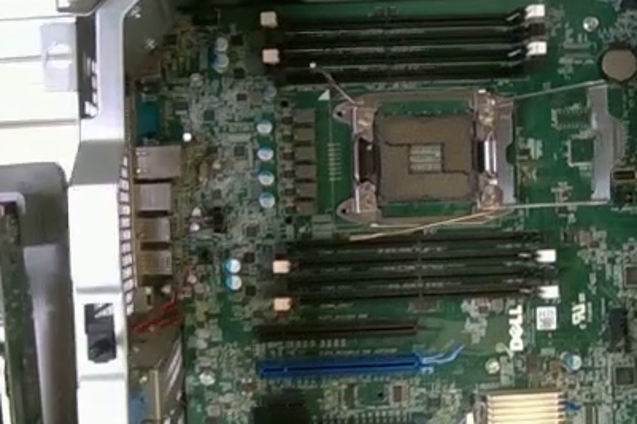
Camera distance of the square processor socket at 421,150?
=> Looks like 35.5cm.
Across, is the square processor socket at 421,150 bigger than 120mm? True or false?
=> false
